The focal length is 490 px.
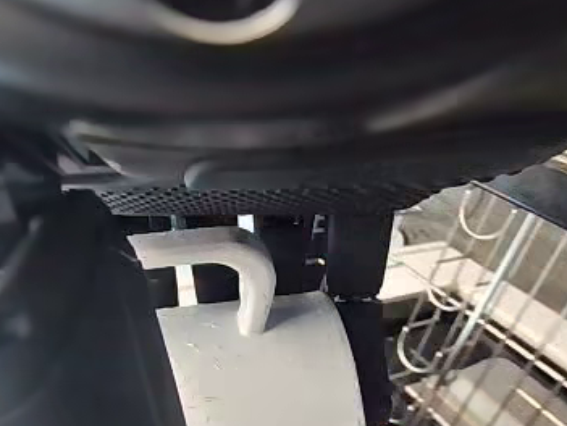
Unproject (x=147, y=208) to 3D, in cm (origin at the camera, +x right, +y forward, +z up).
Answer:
(-2.1, 7.5, 0.0)

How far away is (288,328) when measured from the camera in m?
0.118

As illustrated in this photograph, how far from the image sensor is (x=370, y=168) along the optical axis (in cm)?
6.2

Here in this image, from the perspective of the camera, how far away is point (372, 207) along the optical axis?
3.38 inches

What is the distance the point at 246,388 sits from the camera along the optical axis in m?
0.109

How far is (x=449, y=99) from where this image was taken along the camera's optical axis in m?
0.056

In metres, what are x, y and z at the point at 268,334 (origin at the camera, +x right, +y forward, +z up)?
(-0.003, 0.116, -0.030)

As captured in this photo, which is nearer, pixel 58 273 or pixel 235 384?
pixel 58 273

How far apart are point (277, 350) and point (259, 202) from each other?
0.156 ft

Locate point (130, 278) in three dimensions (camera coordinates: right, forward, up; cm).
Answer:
(-1.9, 6.0, -0.8)

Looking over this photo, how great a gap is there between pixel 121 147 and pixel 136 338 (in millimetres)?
24

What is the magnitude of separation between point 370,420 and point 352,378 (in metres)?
0.020

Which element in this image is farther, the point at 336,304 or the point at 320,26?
the point at 336,304

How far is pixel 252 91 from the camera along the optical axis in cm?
5.1

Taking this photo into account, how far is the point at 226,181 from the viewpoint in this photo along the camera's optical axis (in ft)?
0.196

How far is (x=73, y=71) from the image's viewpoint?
0.047m

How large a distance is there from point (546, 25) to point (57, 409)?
2.51 inches

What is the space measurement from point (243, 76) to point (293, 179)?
0.64 inches

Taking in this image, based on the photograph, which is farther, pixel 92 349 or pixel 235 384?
pixel 235 384

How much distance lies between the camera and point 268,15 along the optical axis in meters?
0.047
